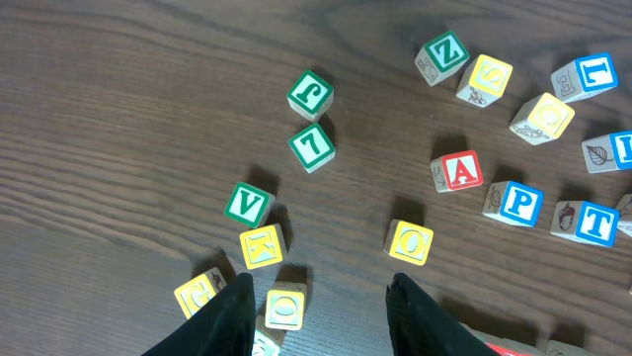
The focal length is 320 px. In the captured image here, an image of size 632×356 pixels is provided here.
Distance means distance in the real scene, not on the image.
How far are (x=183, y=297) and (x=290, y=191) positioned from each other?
0.409ft

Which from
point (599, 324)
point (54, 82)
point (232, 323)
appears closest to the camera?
point (232, 323)

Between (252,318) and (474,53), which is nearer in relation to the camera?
(252,318)

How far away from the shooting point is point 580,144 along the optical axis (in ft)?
0.954

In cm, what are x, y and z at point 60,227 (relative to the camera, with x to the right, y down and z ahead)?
(-24.2, 4.6, 29.8)

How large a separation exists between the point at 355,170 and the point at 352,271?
0.297ft

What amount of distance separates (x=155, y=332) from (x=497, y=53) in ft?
1.337

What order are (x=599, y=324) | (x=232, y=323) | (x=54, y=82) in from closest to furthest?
(x=232, y=323) < (x=599, y=324) < (x=54, y=82)

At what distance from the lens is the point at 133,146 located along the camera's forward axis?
0.303 metres

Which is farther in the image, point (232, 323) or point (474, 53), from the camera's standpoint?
point (474, 53)

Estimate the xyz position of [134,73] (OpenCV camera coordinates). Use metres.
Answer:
(-0.179, -0.102, 0.310)

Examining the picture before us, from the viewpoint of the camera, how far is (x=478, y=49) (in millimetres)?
302

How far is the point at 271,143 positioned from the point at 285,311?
0.146 meters

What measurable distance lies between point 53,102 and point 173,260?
19.6 cm

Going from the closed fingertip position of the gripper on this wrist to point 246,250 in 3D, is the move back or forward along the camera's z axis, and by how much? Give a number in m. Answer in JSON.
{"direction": "forward", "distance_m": 0.166}

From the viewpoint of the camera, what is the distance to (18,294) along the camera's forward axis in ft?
0.962

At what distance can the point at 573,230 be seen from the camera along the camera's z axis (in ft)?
0.843

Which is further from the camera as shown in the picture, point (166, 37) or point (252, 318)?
point (166, 37)

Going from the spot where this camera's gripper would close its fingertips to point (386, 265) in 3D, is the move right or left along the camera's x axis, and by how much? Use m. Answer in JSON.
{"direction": "right", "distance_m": 0.062}

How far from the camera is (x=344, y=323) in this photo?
0.283 metres

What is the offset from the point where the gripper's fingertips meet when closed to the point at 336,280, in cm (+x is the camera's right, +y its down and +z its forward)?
(1.7, 5.7, 19.1)

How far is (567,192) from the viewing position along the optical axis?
0.287 meters

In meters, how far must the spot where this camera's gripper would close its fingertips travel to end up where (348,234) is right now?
0.197

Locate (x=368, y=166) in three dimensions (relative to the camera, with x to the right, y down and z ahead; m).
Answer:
(0.046, -0.011, 0.295)

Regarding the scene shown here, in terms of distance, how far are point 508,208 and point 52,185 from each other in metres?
0.409

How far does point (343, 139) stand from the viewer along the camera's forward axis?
0.977 ft

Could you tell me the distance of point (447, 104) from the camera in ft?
0.977
